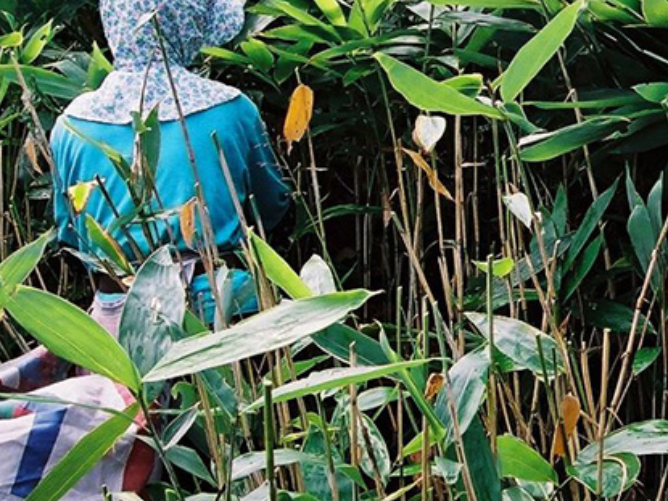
<question>Based on this photo, what's the distance between the person wearing headscarf at [176, 134] and the bamboo leaf at [256, 335]?
A. 0.73 meters
B. 2.84 meters
C. 1.44 meters
D. 0.37 meters</question>
<answer>C.</answer>
<question>The blue jacket at [176, 184]: how wide?
A. 0.22 meters
B. 0.43 meters</question>
<answer>B.</answer>
<question>Can you tell how far the bamboo leaf at [256, 335] is from the camera?
A. 0.74 meters
B. 0.38 meters
C. 1.42 meters
D. 2.73 meters</question>
<answer>C.</answer>
